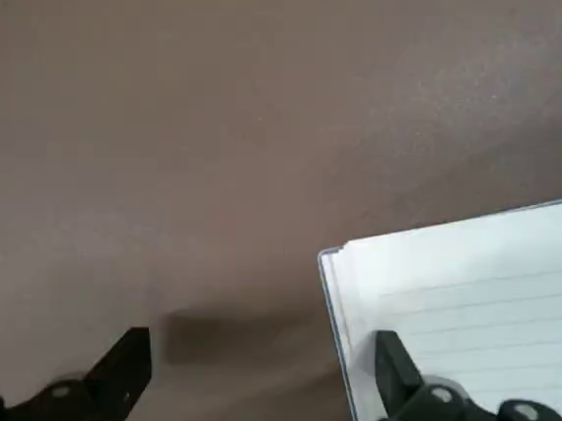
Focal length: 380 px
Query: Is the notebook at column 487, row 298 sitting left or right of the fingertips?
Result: right
